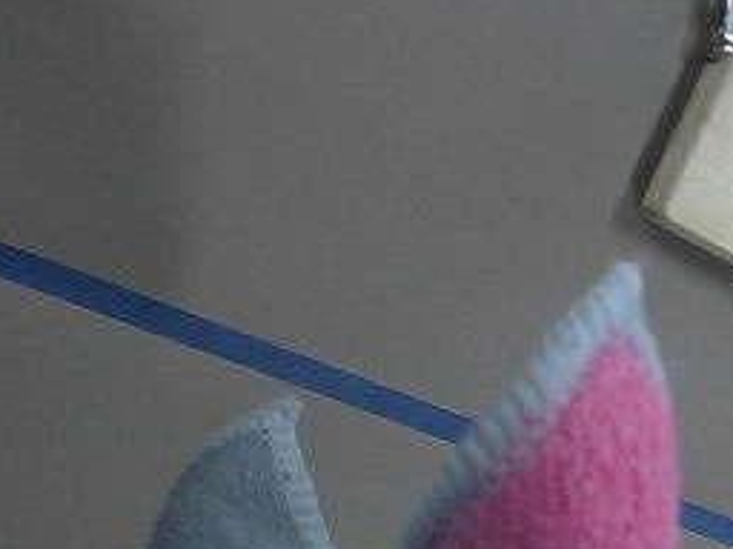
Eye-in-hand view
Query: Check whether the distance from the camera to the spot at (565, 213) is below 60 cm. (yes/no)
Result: yes
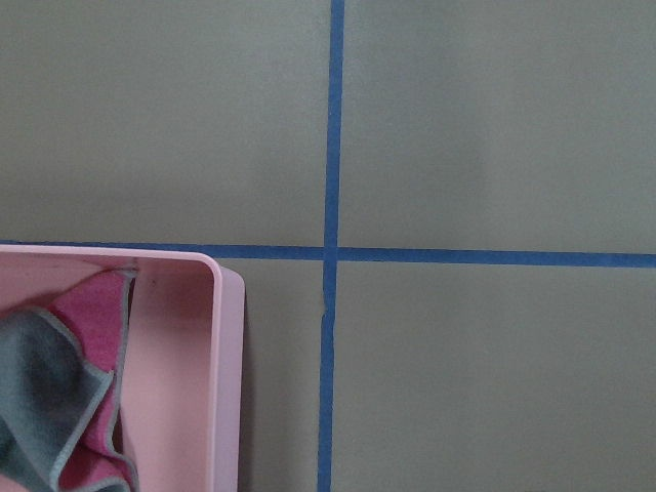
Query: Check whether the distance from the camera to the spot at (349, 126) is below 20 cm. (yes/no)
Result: no
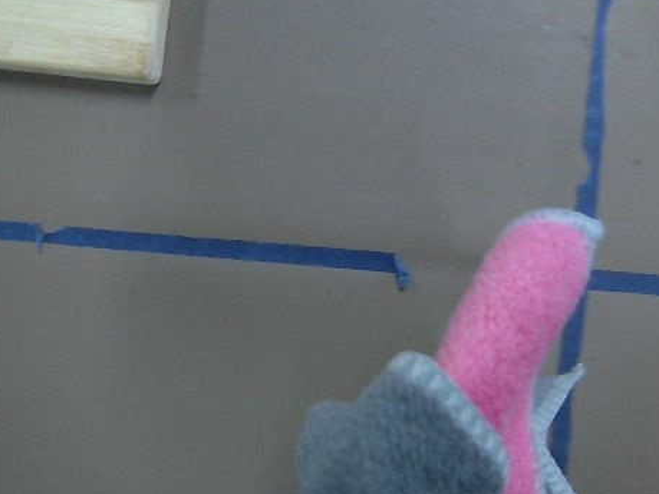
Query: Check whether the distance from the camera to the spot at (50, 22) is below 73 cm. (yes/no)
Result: yes
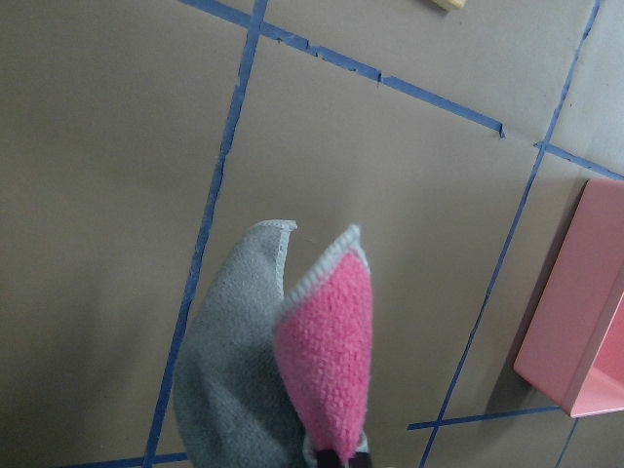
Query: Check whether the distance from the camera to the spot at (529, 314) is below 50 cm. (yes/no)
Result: no
